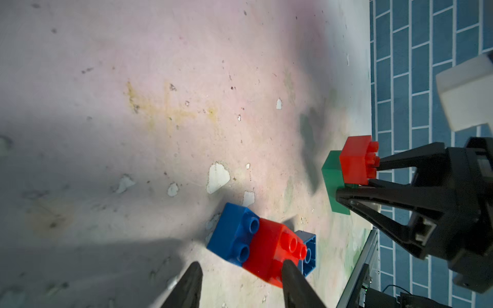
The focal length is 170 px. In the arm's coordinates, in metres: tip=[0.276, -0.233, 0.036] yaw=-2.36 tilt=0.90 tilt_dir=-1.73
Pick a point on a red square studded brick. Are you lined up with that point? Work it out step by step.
Red square studded brick: pixel (271, 251)
Spot straight below the gripper: (233, 258)
Error right in the picture ≈ 0.017 m
Error up in the picture ≈ 0.003 m
Picture right, in the arm's axes = (cos(yaw), sin(yaw)) = (cos(-2.36), sin(-2.36)) = (-0.710, -0.704)
Picture up, in the arm's axes = (-sin(yaw), cos(yaw)) = (0.704, -0.710)
Move = error right * picture right + error up * picture up = 0.017 * (-0.710, -0.704) + 0.003 * (0.704, -0.710) = (-0.010, -0.014) m
Goal = tip + move = (0.276, -0.233) + (-0.010, -0.014) = (0.266, -0.247) m
Length of the move = sqrt((-0.010)^2 + (-0.014)^2) = 0.017 m
Lined up (within 0.02 m)? 0.017 < 0.02, so yes
